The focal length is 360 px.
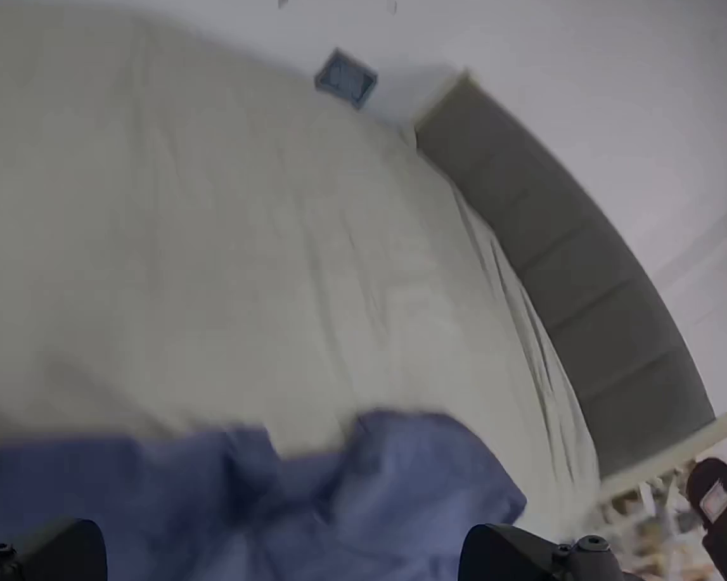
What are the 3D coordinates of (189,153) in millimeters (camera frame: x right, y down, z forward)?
(-169, -148, 327)

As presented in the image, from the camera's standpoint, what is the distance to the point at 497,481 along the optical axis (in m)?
0.372

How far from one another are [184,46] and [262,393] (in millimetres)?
671

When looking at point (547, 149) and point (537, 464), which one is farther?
point (547, 149)

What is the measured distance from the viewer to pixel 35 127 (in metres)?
0.207

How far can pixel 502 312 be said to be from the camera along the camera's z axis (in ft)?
2.259

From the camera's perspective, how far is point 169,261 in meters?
0.239

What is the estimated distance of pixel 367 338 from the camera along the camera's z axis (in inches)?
14.00

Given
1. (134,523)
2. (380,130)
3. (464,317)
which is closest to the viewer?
(134,523)

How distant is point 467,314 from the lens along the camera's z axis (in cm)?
57.0

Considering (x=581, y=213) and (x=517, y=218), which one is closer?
(x=581, y=213)

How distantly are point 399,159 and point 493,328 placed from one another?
1.541ft

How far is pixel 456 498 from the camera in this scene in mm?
301

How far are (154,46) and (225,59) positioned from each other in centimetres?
17.2

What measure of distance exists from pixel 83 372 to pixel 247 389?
108 millimetres

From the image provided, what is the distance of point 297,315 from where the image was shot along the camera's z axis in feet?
0.996

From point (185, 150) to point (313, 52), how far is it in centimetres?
82.5

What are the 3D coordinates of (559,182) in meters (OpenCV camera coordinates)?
(0.477, -0.270, 0.789)

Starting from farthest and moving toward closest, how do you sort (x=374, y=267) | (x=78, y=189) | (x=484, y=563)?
1. (x=374, y=267)
2. (x=78, y=189)
3. (x=484, y=563)

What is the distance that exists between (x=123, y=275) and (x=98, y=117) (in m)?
0.202

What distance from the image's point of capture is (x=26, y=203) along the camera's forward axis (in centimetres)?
17.3

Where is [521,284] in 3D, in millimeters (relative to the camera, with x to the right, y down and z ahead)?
(367, -25, 804)

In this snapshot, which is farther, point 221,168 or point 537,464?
point 537,464
